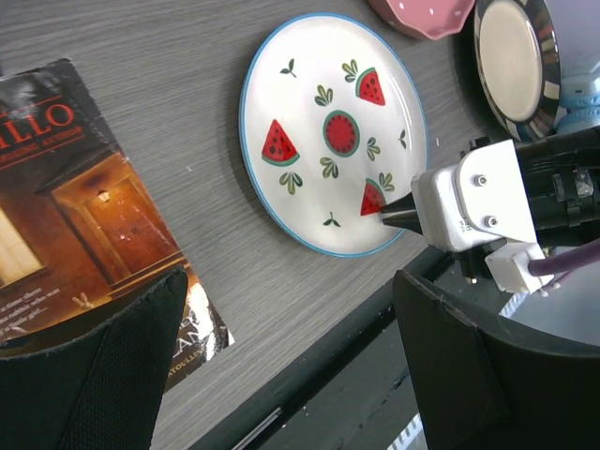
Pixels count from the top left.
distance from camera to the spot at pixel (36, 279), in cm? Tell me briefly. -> The camera is separated from the spot at pixel (36, 279) by 19.4 cm.
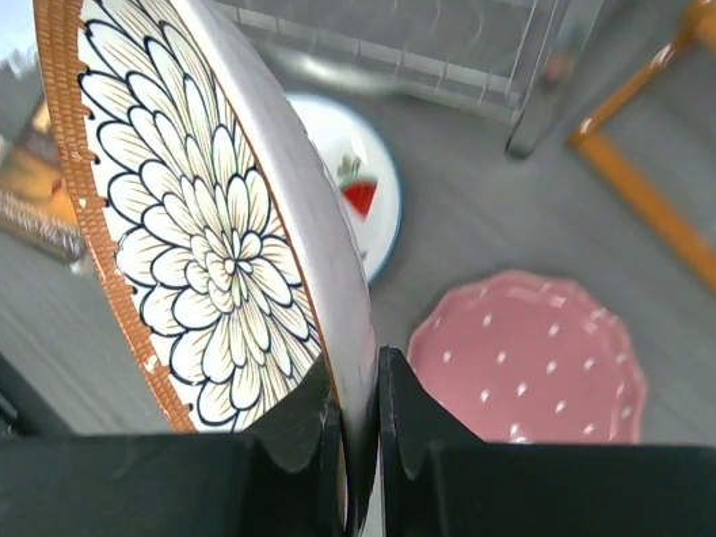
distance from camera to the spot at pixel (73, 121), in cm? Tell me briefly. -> The camera is separated from the spot at pixel (73, 121) by 21.1 cm.
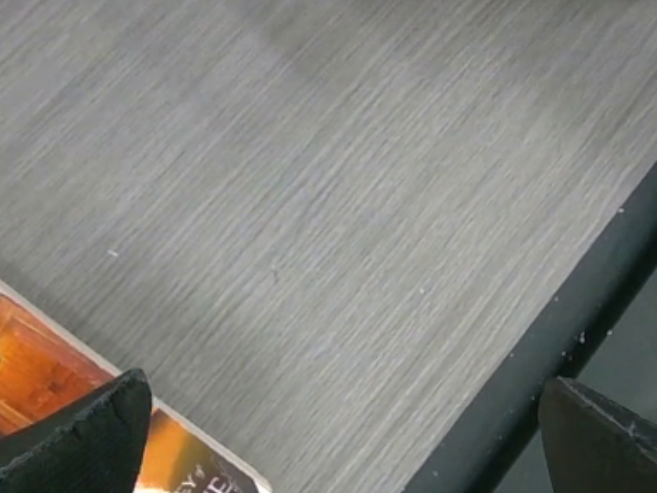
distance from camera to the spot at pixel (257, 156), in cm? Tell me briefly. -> The camera is separated from the spot at pixel (257, 156) by 31.4 cm.
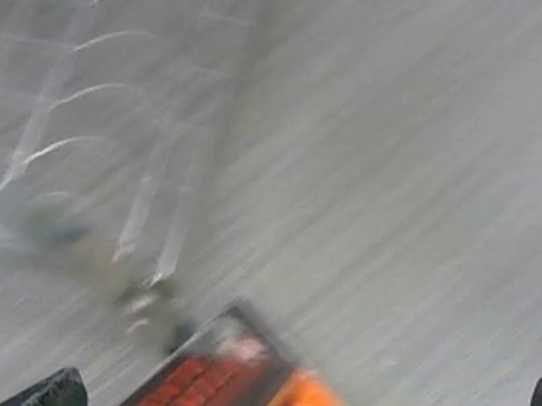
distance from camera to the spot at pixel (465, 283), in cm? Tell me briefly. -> The camera is separated from the spot at pixel (465, 283) by 42.3 cm.
